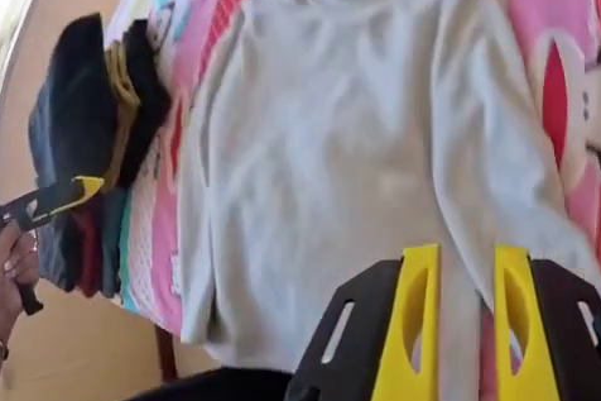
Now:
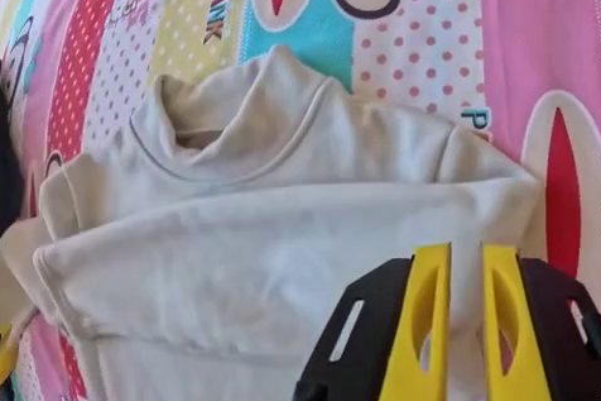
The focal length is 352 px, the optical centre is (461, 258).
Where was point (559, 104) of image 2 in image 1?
[554, 37]
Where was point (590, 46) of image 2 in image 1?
[578, 2]
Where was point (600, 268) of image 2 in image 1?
[581, 139]
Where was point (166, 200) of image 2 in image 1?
[302, 95]
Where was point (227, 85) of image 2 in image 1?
[349, 30]
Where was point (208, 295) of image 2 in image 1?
[323, 147]
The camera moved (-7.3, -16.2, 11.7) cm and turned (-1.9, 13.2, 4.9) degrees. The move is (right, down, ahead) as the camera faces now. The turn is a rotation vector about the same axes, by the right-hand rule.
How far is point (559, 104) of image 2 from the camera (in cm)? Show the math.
Same point in image 1: (554, 37)
Lens distortion: too large to triangulate
Depth ≈ 25.7 cm
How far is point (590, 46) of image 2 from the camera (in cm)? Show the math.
Same point in image 1: (578, 2)
Lens distortion: too large to triangulate
Depth ≈ 25.1 cm
